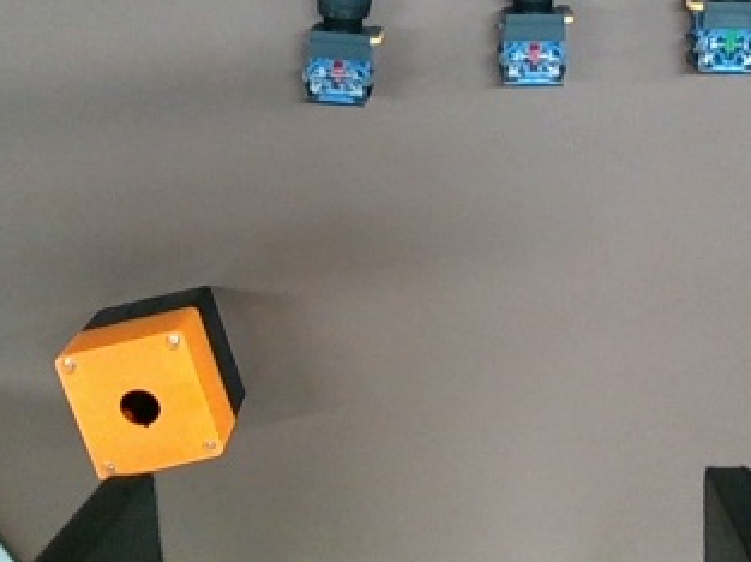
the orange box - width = 8.9 cm.
